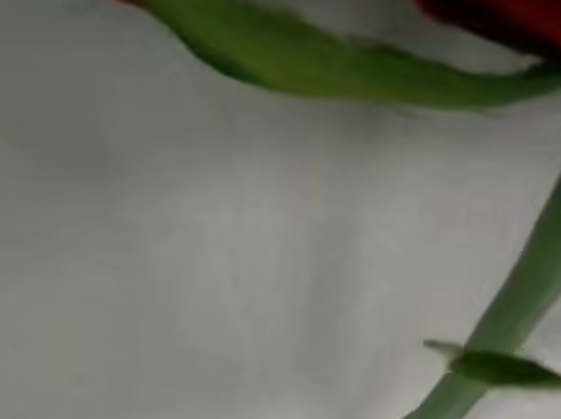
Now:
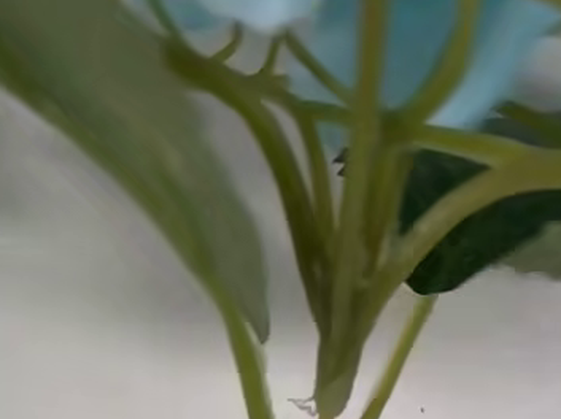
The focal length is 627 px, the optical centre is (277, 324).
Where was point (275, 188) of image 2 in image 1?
out of view
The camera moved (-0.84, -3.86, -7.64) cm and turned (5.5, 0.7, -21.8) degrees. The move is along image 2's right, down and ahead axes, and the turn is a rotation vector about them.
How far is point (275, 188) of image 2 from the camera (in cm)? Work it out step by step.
Same point in image 1: out of view, so can't triangulate
Depth by eye: about 13.3 cm
